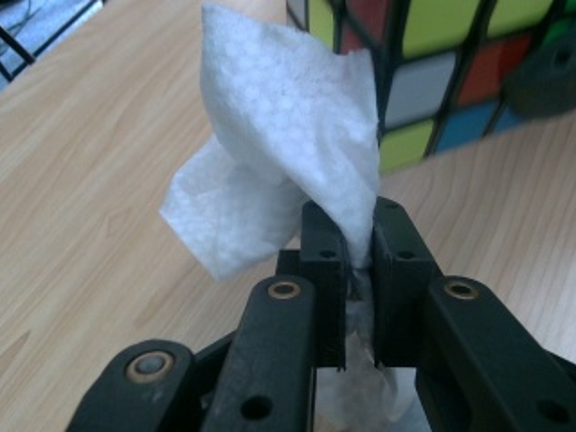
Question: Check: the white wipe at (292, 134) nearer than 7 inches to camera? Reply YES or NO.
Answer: YES

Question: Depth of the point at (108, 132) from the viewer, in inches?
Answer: 11.2 inches

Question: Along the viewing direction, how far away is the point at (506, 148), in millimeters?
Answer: 209 millimeters

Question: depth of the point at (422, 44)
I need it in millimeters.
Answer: 70 millimeters

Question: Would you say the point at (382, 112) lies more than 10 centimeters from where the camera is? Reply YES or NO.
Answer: NO

